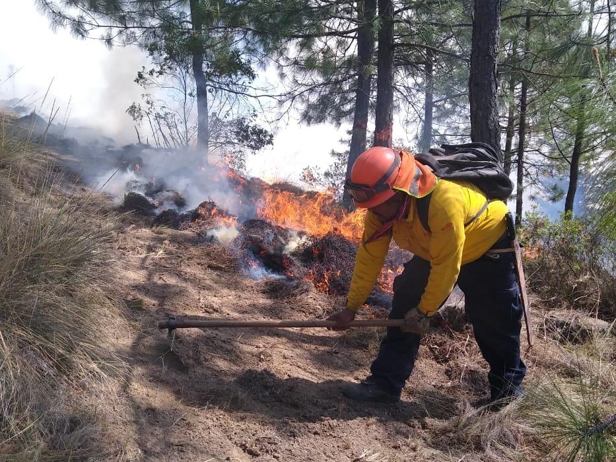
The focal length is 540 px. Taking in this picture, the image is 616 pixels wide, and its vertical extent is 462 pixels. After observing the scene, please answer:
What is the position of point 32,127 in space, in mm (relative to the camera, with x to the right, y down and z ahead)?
(-2384, -899, 4711)

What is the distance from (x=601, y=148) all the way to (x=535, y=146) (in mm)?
13924

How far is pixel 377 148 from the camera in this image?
10.8 feet

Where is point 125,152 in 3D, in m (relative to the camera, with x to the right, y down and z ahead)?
(-4.46, -1.91, 13.32)

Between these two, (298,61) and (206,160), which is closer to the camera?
(298,61)

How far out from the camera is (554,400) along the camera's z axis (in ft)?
8.43

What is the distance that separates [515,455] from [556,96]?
2.17 metres

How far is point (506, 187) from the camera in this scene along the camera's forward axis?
379 cm

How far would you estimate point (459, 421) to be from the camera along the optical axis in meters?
3.62

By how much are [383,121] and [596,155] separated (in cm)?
728

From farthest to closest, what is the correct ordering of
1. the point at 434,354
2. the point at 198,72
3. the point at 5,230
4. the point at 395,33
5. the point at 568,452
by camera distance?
the point at 198,72 > the point at 395,33 > the point at 434,354 > the point at 5,230 > the point at 568,452

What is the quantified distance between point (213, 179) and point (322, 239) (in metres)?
4.73

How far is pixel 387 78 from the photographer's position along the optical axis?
9.64m

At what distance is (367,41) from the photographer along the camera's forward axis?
9.33 metres

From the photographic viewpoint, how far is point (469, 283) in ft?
12.7

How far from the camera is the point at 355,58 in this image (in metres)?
9.70

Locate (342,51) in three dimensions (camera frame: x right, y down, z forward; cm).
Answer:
(64, -332, 1018)

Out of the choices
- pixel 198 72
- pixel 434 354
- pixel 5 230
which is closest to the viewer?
pixel 5 230

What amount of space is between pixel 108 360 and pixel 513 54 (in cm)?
789

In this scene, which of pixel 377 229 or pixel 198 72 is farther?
pixel 198 72

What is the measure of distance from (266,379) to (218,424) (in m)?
0.68

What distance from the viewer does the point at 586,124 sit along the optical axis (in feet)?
8.51

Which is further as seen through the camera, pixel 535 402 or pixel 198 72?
pixel 198 72
